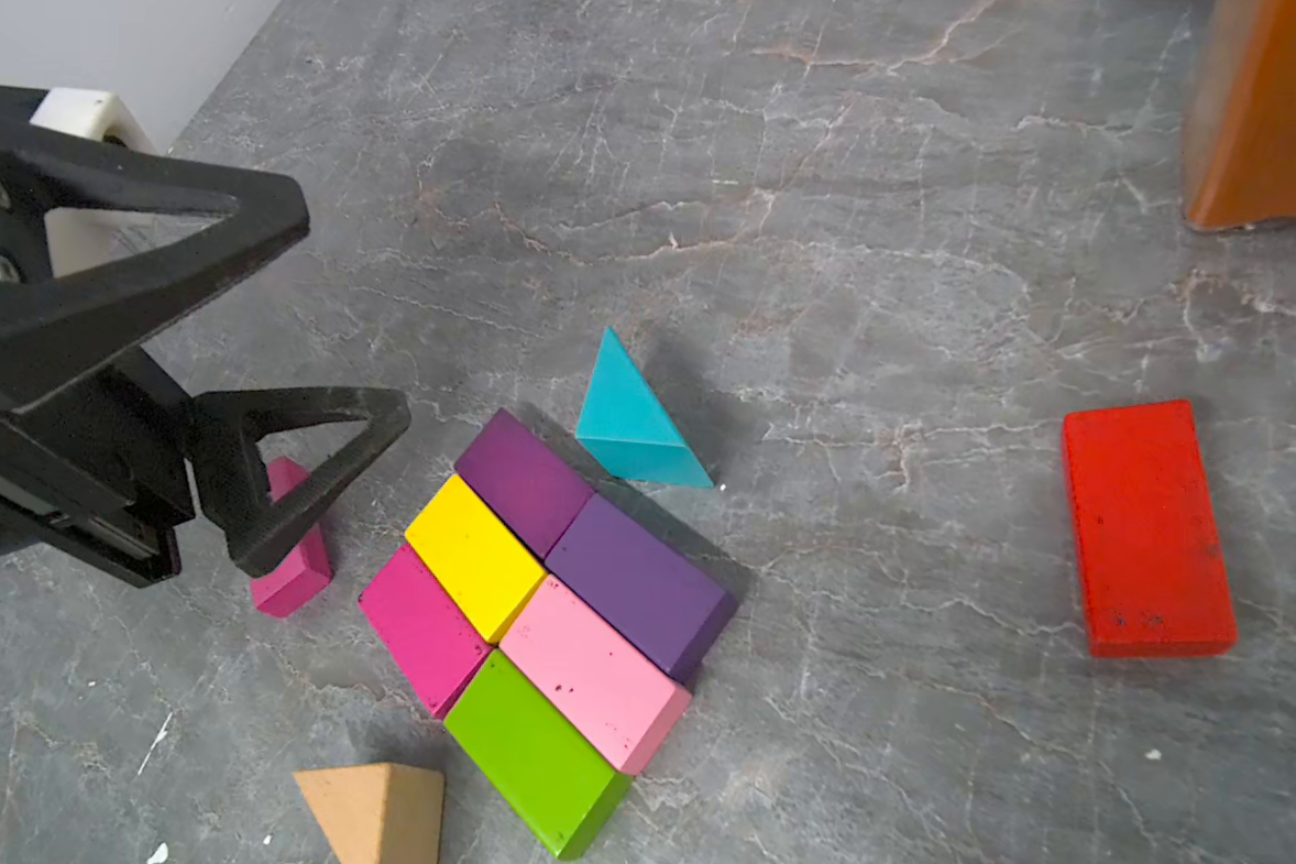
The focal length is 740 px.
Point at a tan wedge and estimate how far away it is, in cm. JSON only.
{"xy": [380, 831], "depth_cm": 22.2}
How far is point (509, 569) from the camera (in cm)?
25.5
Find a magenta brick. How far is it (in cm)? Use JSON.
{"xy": [294, 589], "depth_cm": 29.8}
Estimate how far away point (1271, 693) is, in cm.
17.7
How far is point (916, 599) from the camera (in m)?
0.215
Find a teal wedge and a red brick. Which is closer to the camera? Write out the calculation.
Teal wedge: at (637, 426), depth: about 23.5 cm
Red brick: at (1145, 529), depth: about 18.6 cm
Depths: 18.6 < 23.5
Closer: red brick
